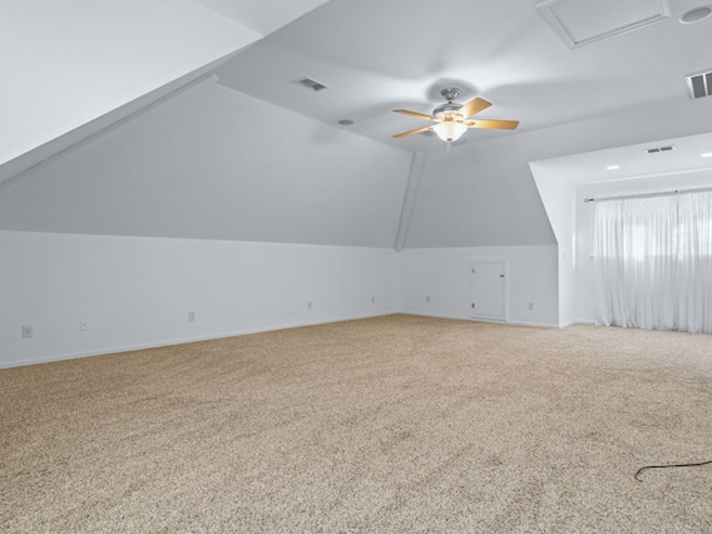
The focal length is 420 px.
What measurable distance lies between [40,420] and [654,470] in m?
3.64

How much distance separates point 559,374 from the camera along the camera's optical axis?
389cm

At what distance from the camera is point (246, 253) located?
20.5ft

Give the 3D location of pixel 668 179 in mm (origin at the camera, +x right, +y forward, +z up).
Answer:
(4775, 6347, 1331)

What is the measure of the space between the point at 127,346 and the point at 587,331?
20.7 ft

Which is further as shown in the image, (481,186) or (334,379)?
(481,186)

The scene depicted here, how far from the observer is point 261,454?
7.54 feet

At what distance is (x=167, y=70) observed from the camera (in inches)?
88.2

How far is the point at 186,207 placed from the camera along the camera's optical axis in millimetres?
5225

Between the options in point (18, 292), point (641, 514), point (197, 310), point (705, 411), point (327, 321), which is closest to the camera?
point (641, 514)

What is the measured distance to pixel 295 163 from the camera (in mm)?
5464

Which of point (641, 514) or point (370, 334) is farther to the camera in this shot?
point (370, 334)

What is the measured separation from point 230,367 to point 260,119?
2.63 m

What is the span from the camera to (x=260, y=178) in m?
5.41

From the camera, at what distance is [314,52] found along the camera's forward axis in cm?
335

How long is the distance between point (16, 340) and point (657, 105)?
22.7ft

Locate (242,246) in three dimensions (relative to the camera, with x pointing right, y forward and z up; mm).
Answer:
(-1649, 6214, 302)

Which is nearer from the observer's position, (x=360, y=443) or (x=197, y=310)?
(x=360, y=443)

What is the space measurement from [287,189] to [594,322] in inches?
215

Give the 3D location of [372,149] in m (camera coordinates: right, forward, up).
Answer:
(0.24, 5.90, 1.63)

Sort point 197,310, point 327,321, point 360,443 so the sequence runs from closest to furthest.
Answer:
1. point 360,443
2. point 197,310
3. point 327,321

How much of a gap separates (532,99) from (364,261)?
4485 mm

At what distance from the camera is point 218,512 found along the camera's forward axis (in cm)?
176
